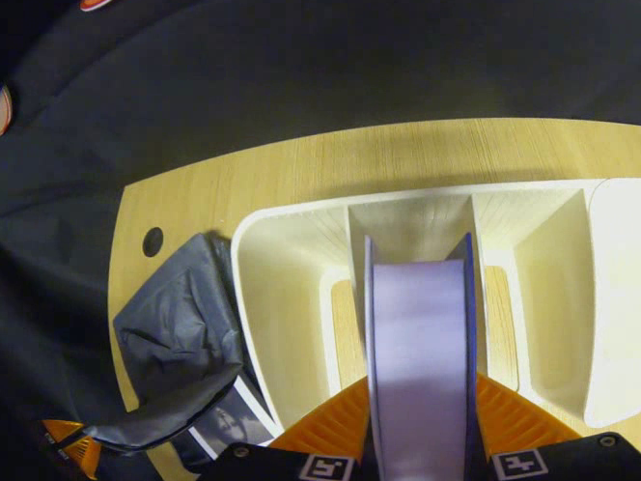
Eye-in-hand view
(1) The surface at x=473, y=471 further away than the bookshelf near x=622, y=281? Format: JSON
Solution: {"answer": false}
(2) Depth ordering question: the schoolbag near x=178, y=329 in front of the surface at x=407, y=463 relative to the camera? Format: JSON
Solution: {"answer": false}
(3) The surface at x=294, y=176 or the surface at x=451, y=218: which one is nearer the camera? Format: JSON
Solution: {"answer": "surface at x=451, y=218"}
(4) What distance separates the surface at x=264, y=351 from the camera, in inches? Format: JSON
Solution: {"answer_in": 9.2}
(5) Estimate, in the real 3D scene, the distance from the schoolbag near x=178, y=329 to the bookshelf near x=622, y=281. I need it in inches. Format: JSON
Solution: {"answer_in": 18.7}
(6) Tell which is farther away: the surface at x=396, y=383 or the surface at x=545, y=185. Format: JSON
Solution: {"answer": "surface at x=545, y=185"}
